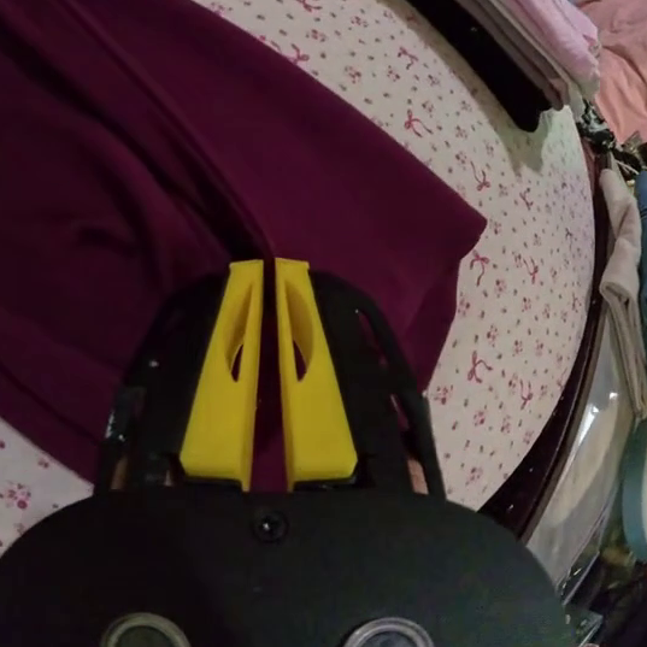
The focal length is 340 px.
[INFO] viewer distance to the spot at pixel (5, 16): 92 mm
[INFO] measured distance the spot at pixel (196, 92) to the spot at pixel (521, 21): 397 mm
[INFO] the spot at pixel (478, 483) z distance from camera: 303 mm
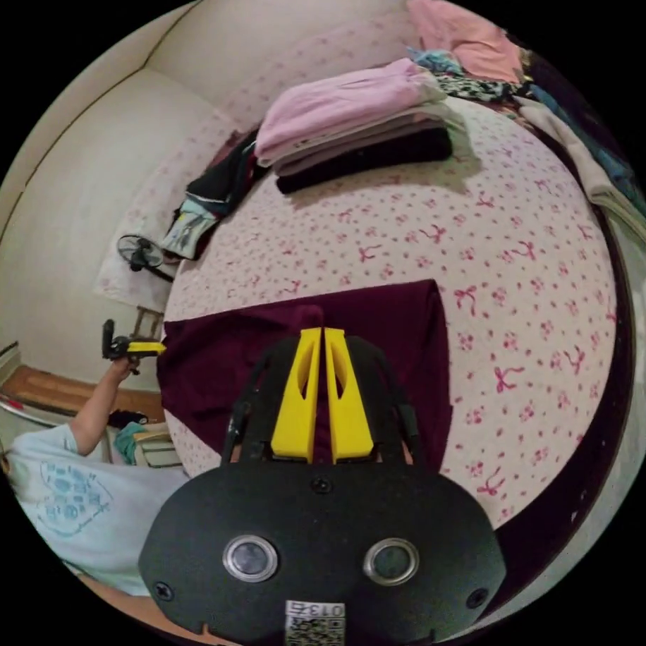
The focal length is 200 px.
[INFO] viewer distance to the spot at pixel (216, 271): 533 mm
[INFO] measured distance the spot at pixel (381, 232) to the spot at pixel (147, 284): 2221 mm
[INFO] the spot at pixel (415, 319) z distance from camera: 199 mm
